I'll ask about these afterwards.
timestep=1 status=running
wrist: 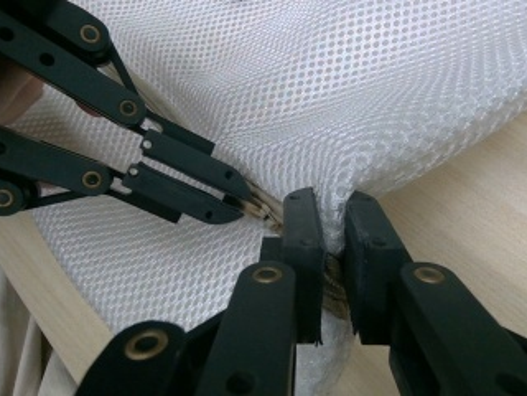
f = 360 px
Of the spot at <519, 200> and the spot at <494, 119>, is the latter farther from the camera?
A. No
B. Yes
A

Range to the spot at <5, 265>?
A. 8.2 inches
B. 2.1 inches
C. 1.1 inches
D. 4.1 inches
A

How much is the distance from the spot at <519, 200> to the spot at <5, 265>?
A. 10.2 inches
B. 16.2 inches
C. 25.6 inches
A

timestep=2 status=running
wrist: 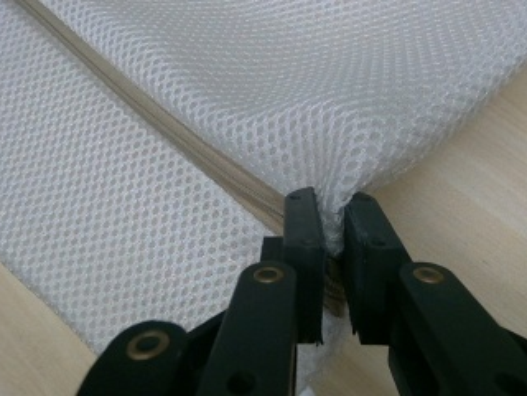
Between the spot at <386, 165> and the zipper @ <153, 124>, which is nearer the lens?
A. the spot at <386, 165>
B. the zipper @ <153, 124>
A

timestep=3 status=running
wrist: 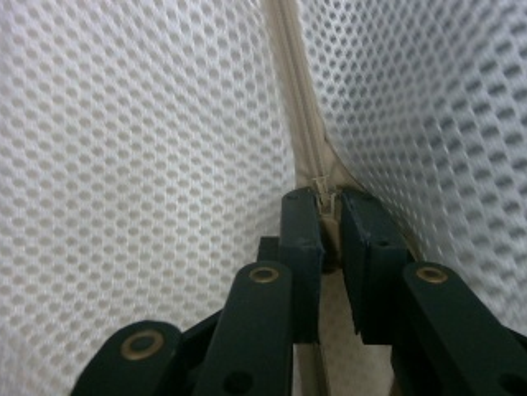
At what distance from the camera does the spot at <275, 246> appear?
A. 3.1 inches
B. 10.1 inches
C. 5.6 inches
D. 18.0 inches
A

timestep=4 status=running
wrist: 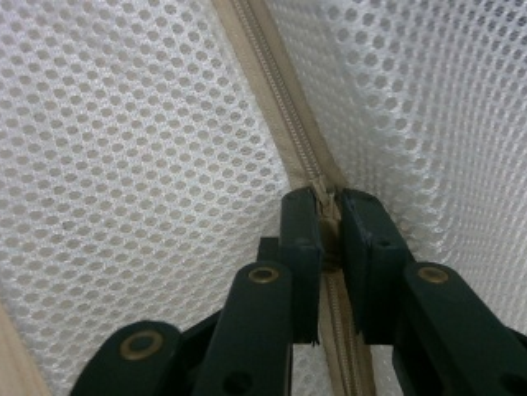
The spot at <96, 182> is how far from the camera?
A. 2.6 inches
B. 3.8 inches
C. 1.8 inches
B

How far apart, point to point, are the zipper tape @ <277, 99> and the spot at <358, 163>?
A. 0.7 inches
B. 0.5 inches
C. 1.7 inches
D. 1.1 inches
D

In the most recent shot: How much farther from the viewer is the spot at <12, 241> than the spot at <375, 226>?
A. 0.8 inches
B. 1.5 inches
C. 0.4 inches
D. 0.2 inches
A

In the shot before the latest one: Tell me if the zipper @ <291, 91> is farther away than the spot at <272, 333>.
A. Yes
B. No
A

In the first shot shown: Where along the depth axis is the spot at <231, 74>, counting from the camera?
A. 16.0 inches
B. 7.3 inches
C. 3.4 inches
B

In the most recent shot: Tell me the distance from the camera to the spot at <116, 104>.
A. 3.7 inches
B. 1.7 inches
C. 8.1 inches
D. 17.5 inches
A

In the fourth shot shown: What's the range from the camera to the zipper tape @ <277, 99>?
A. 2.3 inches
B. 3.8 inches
B

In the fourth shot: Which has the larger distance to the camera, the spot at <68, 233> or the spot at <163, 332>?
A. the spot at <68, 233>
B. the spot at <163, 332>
A

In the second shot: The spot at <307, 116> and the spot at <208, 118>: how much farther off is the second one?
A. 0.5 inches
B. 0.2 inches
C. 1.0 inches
C

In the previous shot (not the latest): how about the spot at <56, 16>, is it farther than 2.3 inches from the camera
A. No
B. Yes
B

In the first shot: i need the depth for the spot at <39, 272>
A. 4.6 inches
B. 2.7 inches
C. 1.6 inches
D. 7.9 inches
D

